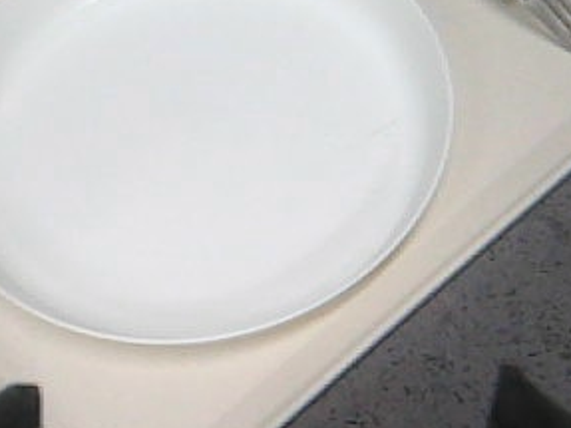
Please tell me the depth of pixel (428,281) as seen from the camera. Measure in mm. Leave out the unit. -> 317
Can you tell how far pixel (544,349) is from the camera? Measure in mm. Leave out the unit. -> 305
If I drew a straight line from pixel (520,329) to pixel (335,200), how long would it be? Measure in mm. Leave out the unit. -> 76
